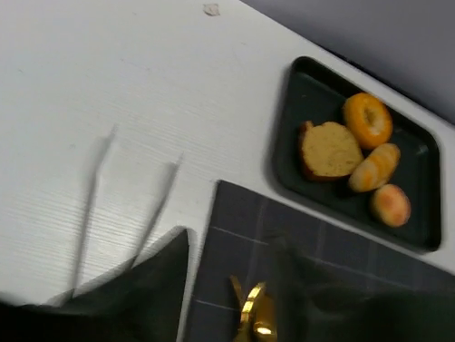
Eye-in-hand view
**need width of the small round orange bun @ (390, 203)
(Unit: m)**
Close to 0.066 metres.

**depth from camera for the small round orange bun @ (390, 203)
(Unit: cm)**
About 54.1 centimetres from the camera.

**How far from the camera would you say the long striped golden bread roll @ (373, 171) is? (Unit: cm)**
Estimated at 51.6 centimetres.

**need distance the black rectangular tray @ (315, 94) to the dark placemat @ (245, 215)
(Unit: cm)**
The distance is about 26.0 centimetres.

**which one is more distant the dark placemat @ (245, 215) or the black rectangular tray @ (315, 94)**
Probably the black rectangular tray.

